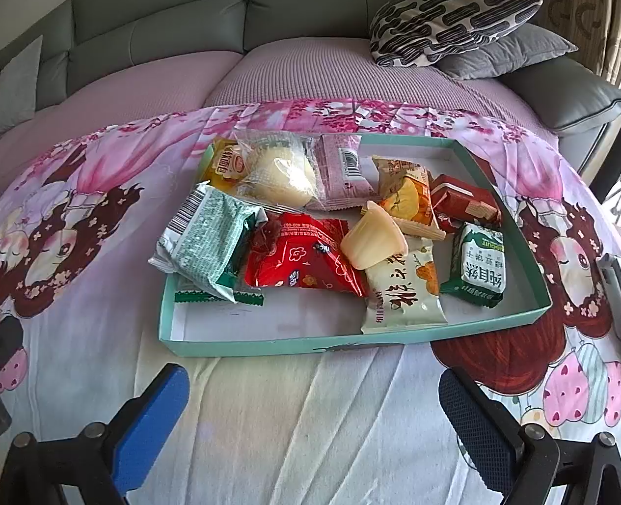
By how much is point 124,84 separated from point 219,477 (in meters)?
0.953

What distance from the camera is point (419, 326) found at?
0.192 m

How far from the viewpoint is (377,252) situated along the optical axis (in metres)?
0.204

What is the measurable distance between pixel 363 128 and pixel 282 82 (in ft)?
0.778

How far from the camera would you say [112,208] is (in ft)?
0.988

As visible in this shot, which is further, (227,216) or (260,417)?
(227,216)

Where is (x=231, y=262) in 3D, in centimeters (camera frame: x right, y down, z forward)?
(-5.1, 0.6, 19.0)

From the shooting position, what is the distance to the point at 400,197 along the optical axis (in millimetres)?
231

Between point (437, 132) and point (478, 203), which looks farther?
point (437, 132)

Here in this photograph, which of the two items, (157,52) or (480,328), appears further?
(157,52)

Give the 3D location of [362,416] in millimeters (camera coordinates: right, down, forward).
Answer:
(33, 102, 167)

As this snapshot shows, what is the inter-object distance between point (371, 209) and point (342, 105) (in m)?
0.302

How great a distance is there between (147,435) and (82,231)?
0.318 m

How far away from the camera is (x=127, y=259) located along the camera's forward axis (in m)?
0.253

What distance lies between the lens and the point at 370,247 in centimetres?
20.3

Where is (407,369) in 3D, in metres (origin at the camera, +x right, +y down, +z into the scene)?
(0.066, 0.078, 0.186)

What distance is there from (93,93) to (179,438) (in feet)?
3.348

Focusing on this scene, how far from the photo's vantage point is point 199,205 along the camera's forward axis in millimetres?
193

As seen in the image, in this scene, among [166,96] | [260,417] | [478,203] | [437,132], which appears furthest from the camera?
[166,96]

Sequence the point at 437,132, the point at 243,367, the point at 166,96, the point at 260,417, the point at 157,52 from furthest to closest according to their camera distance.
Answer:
the point at 157,52 > the point at 166,96 > the point at 437,132 > the point at 243,367 > the point at 260,417

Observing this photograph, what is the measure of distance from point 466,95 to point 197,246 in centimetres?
59.4

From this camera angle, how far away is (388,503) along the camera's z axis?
130 mm

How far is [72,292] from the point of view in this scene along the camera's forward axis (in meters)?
0.230
